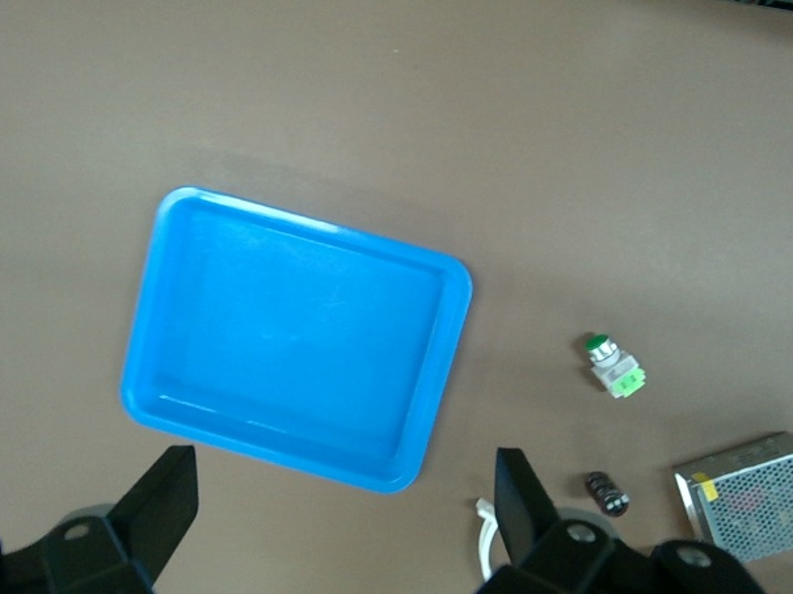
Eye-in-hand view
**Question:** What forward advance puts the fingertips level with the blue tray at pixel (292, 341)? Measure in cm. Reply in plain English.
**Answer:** For the fingertips to be even with the blue tray at pixel (292, 341), the arm must advance 39.2 centimeters.

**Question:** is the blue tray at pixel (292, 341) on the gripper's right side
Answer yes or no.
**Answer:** No.

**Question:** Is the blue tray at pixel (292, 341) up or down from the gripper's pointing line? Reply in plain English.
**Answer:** In gripper coordinates, pointing straight at the blue tray at pixel (292, 341) requires the gripper to move down.

